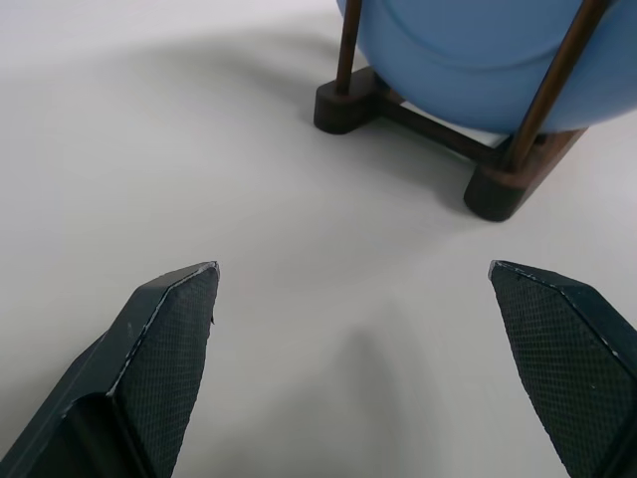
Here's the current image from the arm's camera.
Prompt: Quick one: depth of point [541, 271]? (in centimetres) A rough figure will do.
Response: 9 centimetres

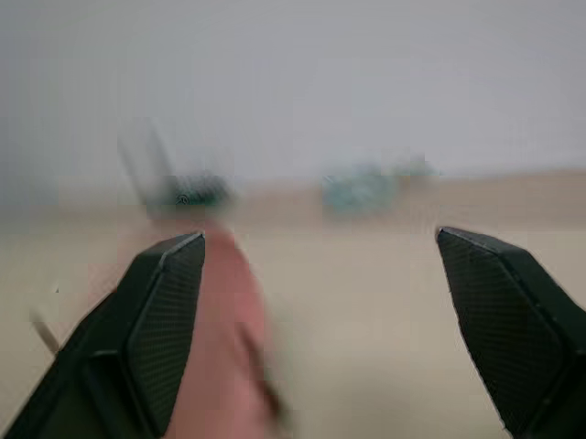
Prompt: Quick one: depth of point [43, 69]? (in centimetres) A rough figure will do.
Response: 79 centimetres

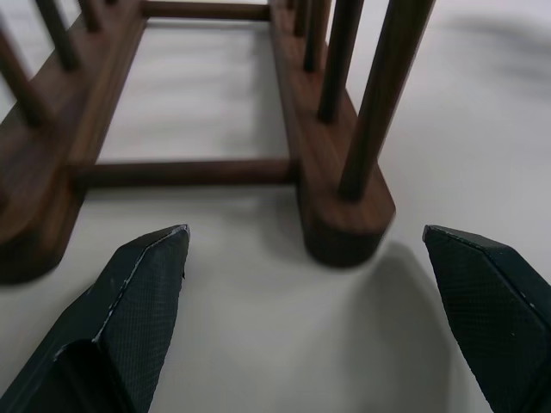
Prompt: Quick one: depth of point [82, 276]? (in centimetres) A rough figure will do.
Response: 10 centimetres

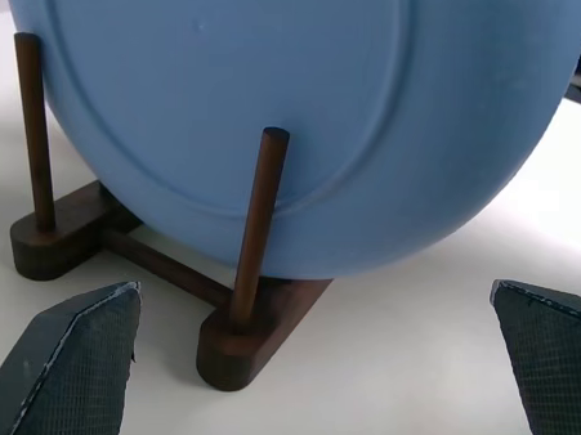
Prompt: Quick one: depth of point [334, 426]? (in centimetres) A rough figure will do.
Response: 18 centimetres

